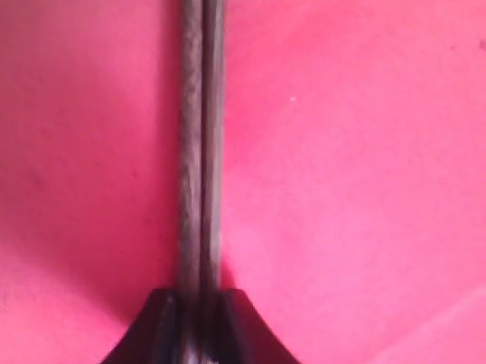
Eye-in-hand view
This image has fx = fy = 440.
TCP to the chopsticks seen at [201, 135] along tool axis (centimetres) = 1.1
gripper-frame in-plane TCP move to the chopsticks seen at [201, 135] (centimetres; use signs: + is right and down) = 0.2, -4.7
